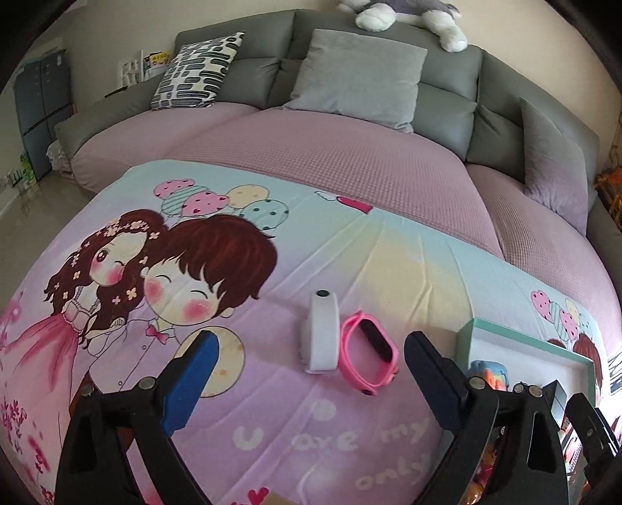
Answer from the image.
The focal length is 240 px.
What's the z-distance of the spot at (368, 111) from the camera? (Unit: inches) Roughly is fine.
22 in.

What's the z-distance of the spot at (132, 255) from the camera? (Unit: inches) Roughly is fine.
9 in.

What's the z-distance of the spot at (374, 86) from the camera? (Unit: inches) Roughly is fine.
21 in.

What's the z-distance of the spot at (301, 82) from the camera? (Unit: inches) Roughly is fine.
23 in.

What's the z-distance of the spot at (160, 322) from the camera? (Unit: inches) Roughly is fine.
7 in.

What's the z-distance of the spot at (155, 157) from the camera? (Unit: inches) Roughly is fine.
18 in.

